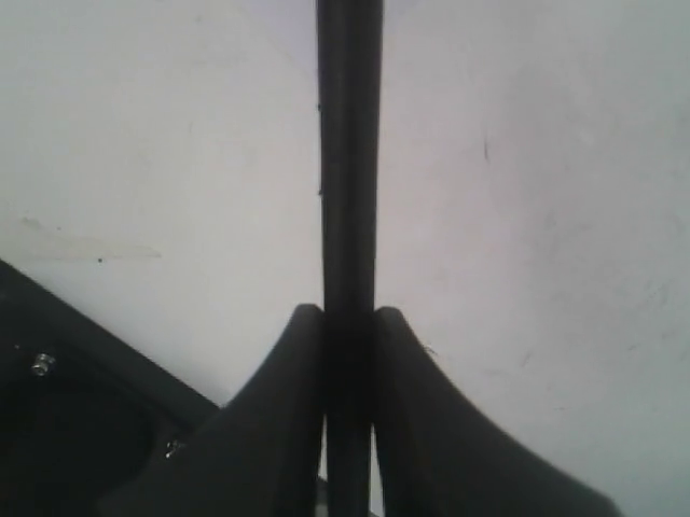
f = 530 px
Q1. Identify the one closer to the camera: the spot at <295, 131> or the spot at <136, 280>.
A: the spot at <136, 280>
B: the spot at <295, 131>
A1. B

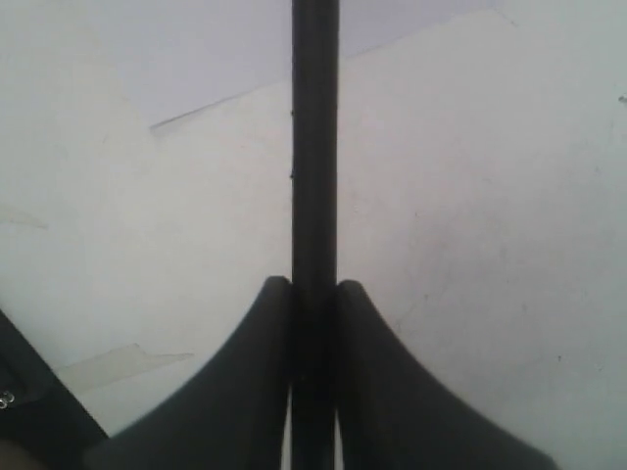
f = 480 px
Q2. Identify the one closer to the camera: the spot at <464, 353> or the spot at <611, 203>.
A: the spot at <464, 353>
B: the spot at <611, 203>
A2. B

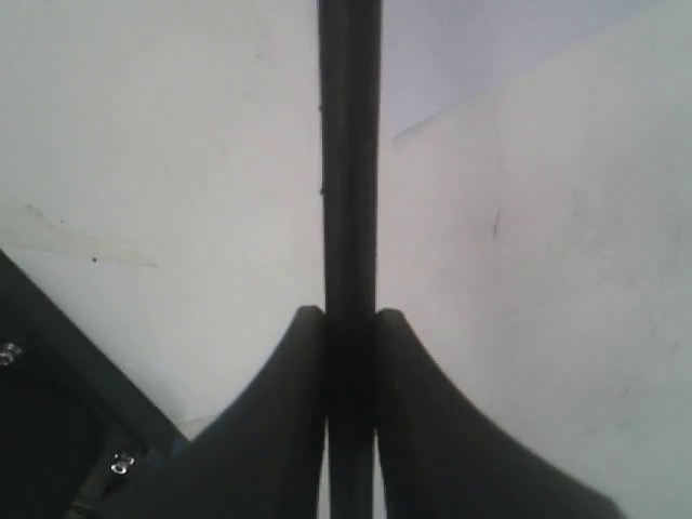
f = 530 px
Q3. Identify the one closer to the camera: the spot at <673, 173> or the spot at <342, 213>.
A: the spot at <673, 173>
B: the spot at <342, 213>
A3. B

